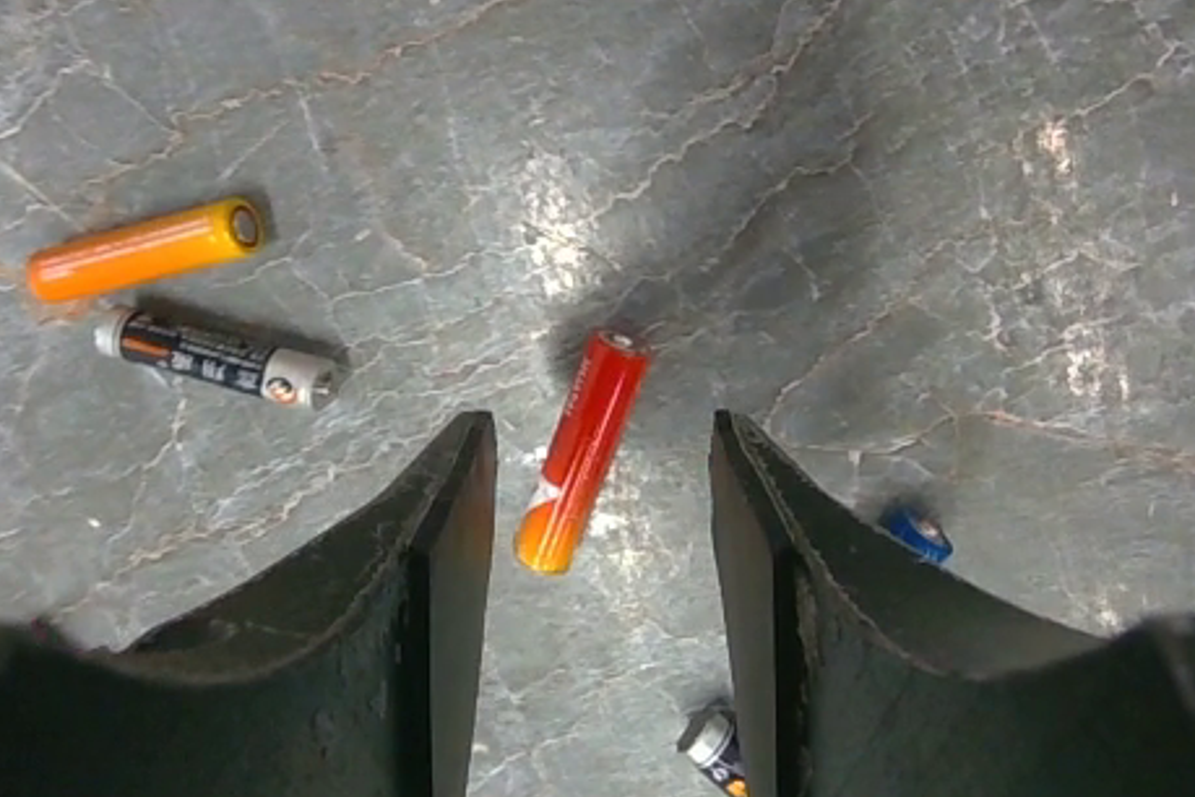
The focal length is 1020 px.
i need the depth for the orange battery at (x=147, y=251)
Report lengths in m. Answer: 0.172 m
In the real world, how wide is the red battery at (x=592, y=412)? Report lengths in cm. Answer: 1.1 cm
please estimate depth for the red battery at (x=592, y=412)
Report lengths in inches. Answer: 6.5 in
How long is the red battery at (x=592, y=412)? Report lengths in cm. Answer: 4.3 cm
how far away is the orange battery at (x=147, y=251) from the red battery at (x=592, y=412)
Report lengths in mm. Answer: 81 mm
